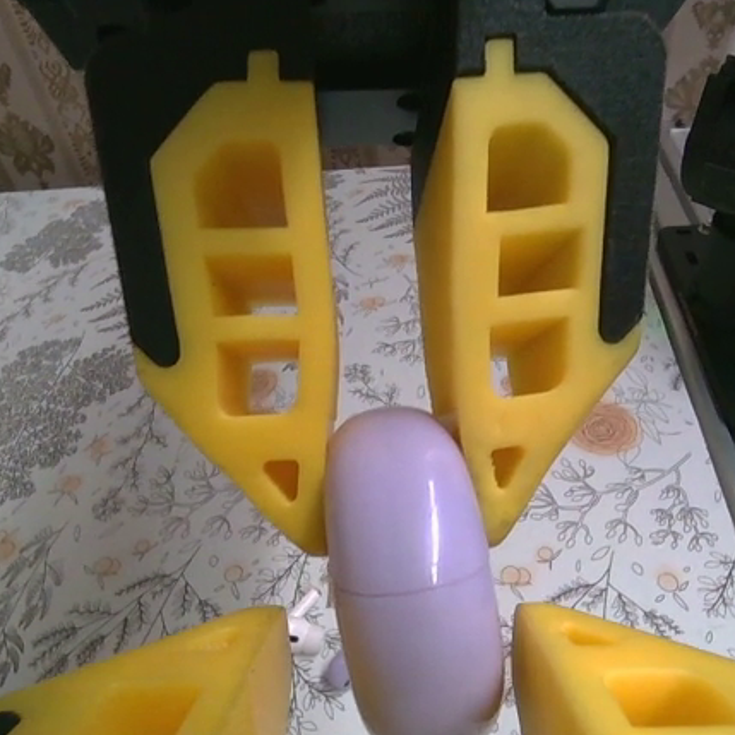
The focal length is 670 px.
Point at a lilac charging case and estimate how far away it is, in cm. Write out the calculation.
Pixel: (412, 581)
Opposite edges: (333, 595), (490, 571)
Apparent size = √((490 - 333)² + (595 - 571)²) = 159 px
Real size ≈ 1.9 cm
Depth = focal length × real size / apparent size = 670 × 1.9 / 159 = 8.0 cm
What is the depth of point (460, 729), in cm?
7.9
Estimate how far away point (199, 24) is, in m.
0.08
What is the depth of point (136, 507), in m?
0.36
